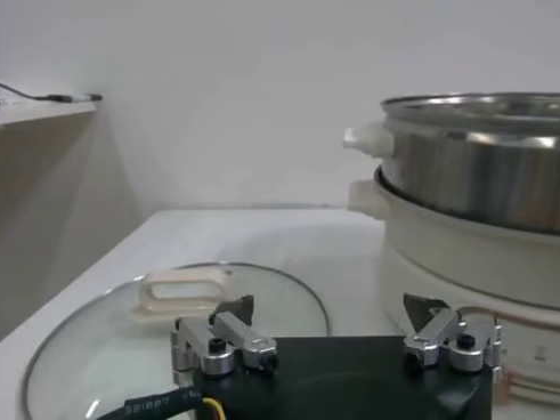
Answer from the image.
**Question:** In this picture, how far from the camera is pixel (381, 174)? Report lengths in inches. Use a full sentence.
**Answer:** In this image, the depth of pixel (381, 174) is roughly 14.5in.

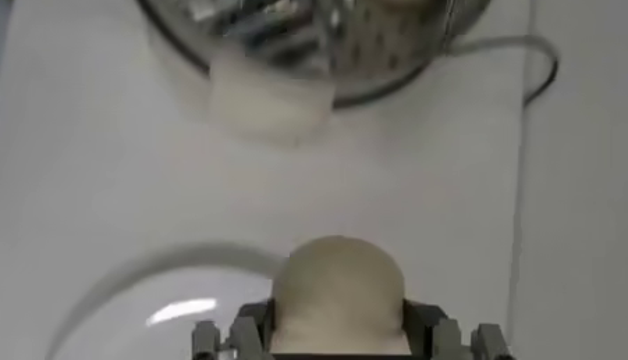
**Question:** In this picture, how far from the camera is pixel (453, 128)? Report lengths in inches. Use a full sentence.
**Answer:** In this image, the depth of pixel (453, 128) is roughly 22.0in.

